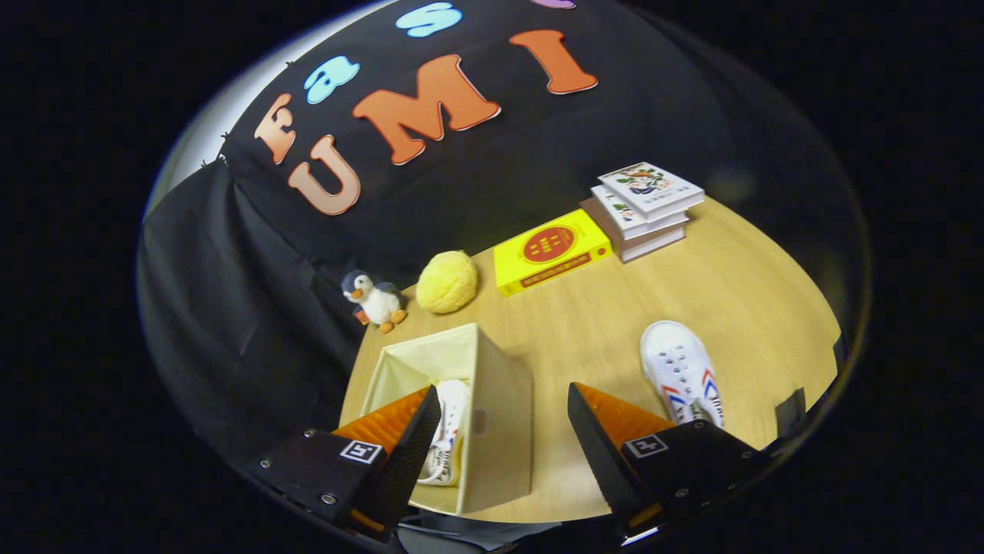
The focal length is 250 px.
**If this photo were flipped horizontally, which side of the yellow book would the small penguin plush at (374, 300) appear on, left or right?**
Right.

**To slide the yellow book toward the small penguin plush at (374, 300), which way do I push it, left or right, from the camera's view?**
Left.

